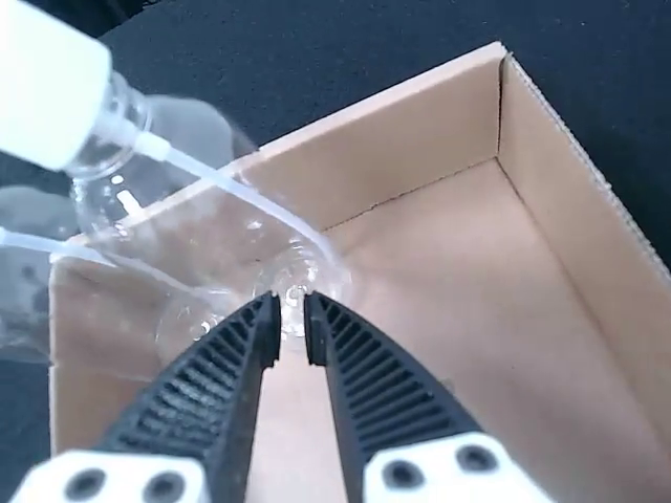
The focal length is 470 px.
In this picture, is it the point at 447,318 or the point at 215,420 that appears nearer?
the point at 215,420

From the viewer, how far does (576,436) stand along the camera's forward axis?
0.133 m

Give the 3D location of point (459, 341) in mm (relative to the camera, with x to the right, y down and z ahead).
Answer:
(41, 30, 152)

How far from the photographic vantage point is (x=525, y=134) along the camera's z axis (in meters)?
0.135

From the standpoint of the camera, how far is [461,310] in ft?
0.507

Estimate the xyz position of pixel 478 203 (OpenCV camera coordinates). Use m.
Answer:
(0.051, -0.015, 0.163)

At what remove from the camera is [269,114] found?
0.683 feet

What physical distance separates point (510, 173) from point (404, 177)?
0.035 m

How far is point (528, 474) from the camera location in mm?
134

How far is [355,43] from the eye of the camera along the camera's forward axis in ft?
0.674

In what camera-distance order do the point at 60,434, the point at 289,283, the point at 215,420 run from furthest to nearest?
the point at 289,283
the point at 60,434
the point at 215,420

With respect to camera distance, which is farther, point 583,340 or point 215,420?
point 583,340

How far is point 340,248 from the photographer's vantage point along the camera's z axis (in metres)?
0.175

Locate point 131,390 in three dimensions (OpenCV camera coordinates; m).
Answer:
(-0.066, 0.048, 0.159)

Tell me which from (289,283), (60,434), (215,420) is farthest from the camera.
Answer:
(289,283)

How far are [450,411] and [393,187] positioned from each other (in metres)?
0.095

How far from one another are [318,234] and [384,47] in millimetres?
88

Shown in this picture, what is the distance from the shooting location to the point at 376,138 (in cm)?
14.2

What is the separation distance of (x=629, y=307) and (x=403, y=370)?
0.062 meters

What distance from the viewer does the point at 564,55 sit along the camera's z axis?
6.81 inches

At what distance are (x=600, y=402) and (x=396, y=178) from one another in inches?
3.55

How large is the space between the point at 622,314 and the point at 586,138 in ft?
0.223
